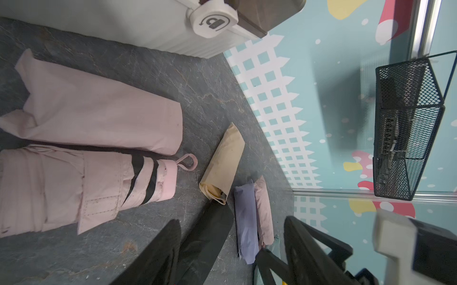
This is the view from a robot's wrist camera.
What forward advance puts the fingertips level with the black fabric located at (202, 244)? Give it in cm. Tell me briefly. Roughly 9.5 centimeters.
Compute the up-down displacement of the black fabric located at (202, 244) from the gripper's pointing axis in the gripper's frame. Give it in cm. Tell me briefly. Around 17.2 centimeters down, I think.
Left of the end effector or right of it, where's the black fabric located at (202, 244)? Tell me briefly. Left, that's it.
